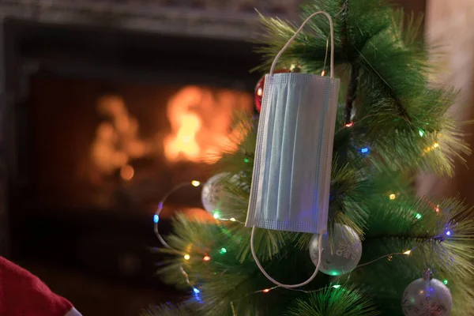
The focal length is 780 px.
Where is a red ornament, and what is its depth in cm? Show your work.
Position in the image: (261, 89)
Edges: (255, 107), (278, 69)
Apparent span = sqrt((278 - 255)**2 + (107 - 69)**2) = 44 px
Real span ~ 5.7 cm
Distance = focal length * real span / apparent span = 780 * 5.7 / 44 = 101.0 cm
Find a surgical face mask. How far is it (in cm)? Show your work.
Position in the image: (293, 153)
Edges: (279, 284), (314, 13)
Apparent span = sqrt((314 - 279)**2 + (284 - 13)**2) = 273 px
Real span ~ 29.5 cm
Distance = focal length * real span / apparent span = 780 * 29.5 / 273 = 84.3 cm
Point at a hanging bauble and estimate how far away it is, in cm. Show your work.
Position in the image: (337, 251)
Edges: (314, 265), (359, 238)
Apparent span = sqrt((359 - 314)**2 + (265 - 238)**2) = 52 px
Real span ~ 5.7 cm
Distance = focal length * real span / apparent span = 780 * 5.7 / 52 = 85.5 cm
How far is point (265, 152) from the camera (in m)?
0.858
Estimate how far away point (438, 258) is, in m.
0.918
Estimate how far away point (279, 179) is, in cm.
84.5
